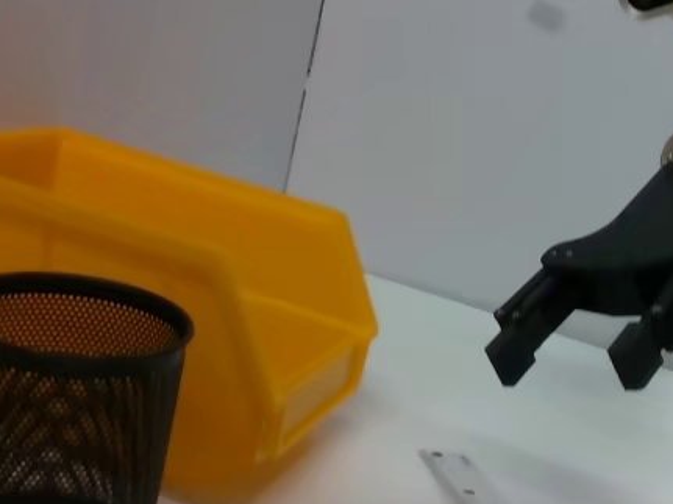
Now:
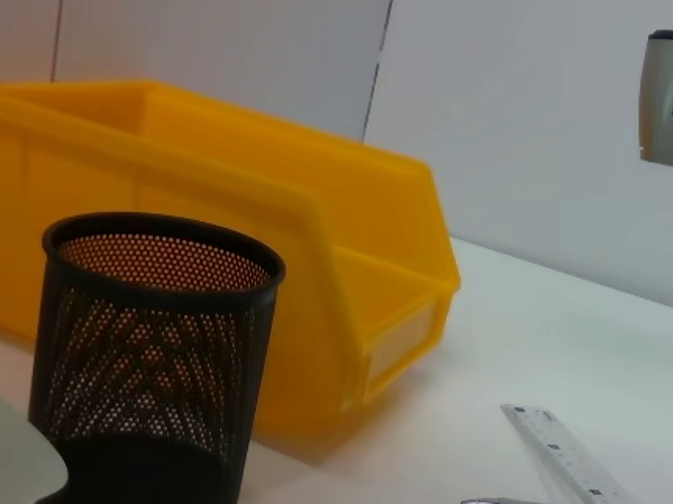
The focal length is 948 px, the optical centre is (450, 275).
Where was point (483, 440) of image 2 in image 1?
[399, 487]
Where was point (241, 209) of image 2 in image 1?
[153, 264]
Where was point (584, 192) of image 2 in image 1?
[505, 234]
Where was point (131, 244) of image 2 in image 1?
[39, 302]
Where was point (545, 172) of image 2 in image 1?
[467, 214]
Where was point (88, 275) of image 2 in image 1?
out of view
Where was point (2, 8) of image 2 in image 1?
out of view
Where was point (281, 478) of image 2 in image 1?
out of view
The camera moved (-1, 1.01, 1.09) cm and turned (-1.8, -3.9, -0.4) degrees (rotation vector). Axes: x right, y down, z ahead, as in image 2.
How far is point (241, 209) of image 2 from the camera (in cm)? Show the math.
Same point in image 1: (153, 264)
Lens distortion: small
With the camera's turn undone = (153, 264) rotated by (1.8, 3.9, 0.4) degrees = (222, 233)
Parallax in y = 233 - 209 = 24 px
Pixels from centre = 233 - 275 = -42 px
Depth = (focal length · move down - pixels from centre · move ahead) / parallax = (948 · 1.01 - (-42) · 1.09) / 24 = (957.48 - (-45.78)) / 24 = 1003.26 / 24 = 41.8 cm
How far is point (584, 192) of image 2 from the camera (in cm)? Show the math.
Same point in image 1: (505, 234)
Lens distortion: small
With the camera's turn undone = (505, 234) rotated by (1.8, 3.9, 0.4) degrees = (571, 204)
Parallax in x = 571 - 584 = -13 px
Pixels from centre = 571 - 450 = 121 px
Depth = (focal length · move right - pixels from centre · move ahead) / parallax = (948 · (-1) - 121 · 1.09) / (-13) = (-948 - 131.89) / (-13) = -1079.89 / (-13) = 83.1 cm
